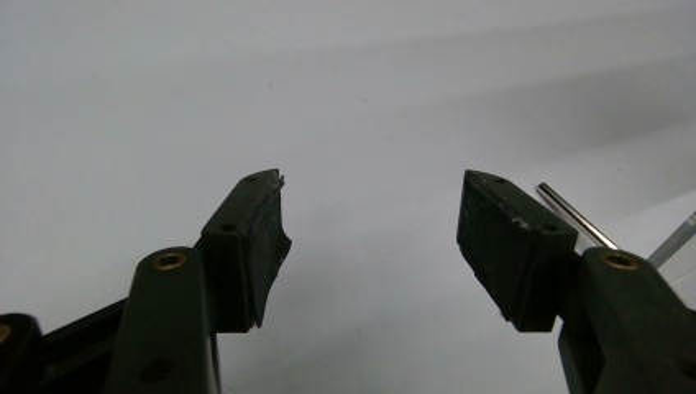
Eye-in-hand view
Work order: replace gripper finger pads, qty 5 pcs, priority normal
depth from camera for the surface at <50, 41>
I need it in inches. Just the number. 8.8
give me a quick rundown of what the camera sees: Two dark gripper fingers with worn pads reach in from the bottom, spread apart over a plain pale surface. A thin shiny metal rod lies partly behind the right finger, and a grey strip-like object pokes in at the right edge. Nothing is held between the fingers.
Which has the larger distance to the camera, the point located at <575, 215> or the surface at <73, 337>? point located at <575, 215>
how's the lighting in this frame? It's fairly dim and grey, with soft shadows across the surface.
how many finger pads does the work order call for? The work order calls for 5 pcs.
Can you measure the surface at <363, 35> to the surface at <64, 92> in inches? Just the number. 7.9
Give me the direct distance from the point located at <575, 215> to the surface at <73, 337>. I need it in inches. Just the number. 8.6
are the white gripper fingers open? Open, but they're black.
